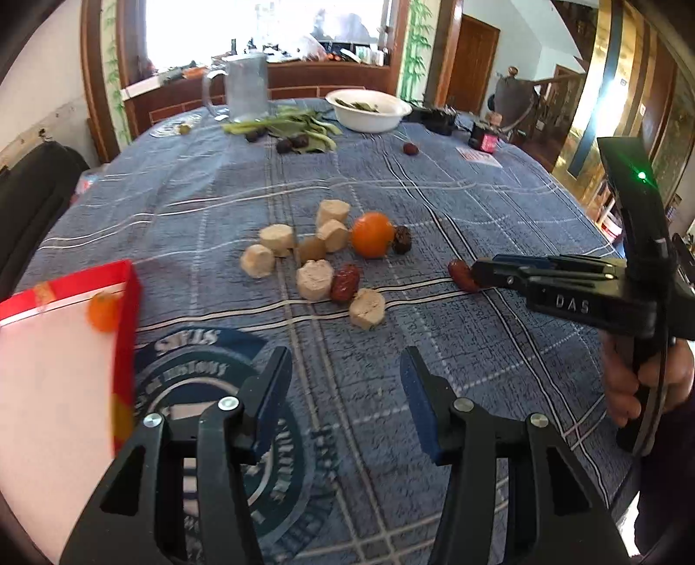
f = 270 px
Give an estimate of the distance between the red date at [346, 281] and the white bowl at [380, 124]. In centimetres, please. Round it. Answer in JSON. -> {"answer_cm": 34}
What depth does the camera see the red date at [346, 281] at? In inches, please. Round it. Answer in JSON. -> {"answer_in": 7}
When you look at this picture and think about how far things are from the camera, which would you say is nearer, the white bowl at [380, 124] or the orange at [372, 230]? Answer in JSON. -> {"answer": "orange"}
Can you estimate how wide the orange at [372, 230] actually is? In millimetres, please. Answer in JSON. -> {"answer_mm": 31}
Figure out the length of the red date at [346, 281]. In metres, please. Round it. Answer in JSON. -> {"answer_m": 0.03}
